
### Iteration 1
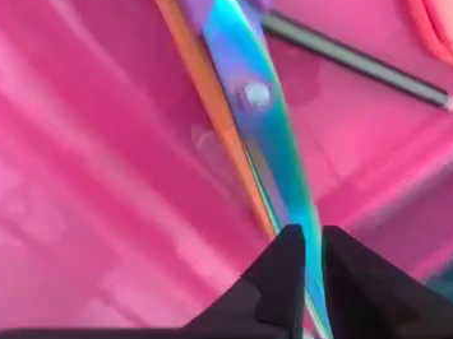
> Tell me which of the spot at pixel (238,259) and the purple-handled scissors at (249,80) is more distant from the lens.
The spot at pixel (238,259).

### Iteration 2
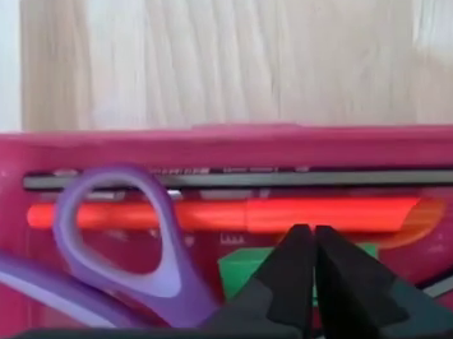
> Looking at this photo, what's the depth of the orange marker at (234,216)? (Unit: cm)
Roughly 13.4 centimeters.
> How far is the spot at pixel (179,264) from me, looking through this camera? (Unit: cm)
Roughly 12.3 centimeters.
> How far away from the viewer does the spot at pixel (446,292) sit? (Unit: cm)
Roughly 12.8 centimeters.
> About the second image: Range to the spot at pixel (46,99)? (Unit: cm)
Roughly 15.8 centimeters.
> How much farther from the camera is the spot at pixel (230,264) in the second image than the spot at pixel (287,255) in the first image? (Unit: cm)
4.5 centimeters.

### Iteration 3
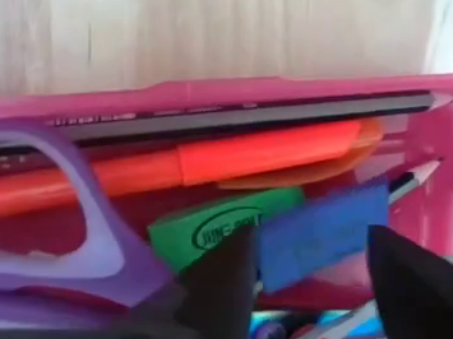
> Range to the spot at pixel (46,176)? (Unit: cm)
Roughly 10.2 centimeters.
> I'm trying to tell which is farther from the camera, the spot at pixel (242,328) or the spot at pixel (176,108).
The spot at pixel (176,108).
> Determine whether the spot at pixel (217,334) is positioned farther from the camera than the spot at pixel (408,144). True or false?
False.

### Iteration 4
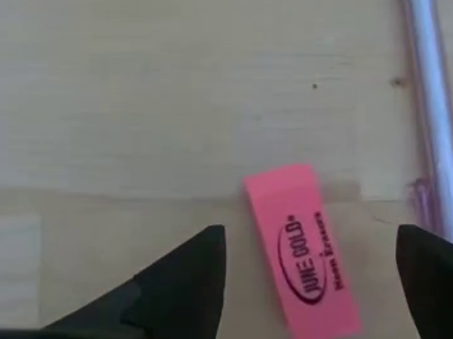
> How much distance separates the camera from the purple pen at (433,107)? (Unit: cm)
Roughly 12.0 centimeters.
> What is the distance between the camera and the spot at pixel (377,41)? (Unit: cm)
Roughly 12.8 centimeters.

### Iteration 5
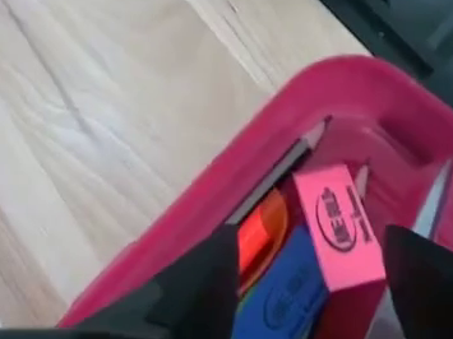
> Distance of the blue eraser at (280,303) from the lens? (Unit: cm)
Roughly 13.4 centimeters.
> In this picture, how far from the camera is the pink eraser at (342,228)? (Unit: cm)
Roughly 13.0 centimeters.
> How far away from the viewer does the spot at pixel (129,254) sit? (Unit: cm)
Roughly 13.2 centimeters.
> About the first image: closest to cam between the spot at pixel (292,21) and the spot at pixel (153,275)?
The spot at pixel (292,21).
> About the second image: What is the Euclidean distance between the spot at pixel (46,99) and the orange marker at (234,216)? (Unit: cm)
Roughly 8.2 centimeters.
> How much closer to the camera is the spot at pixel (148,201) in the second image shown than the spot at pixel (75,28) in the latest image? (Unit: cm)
6.0 centimeters.
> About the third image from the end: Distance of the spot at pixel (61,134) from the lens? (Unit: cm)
Roughly 10.1 centimeters.
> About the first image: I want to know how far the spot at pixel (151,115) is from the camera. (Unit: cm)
Roughly 15.0 centimeters.
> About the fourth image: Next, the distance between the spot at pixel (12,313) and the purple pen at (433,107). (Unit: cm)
Roughly 13.3 centimeters.
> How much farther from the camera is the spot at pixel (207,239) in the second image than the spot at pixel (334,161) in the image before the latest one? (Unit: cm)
2.1 centimeters.
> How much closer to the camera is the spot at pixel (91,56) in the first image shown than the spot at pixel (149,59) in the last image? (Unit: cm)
4.9 centimeters.
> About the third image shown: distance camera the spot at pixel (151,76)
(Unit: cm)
Roughly 11.6 centimeters.
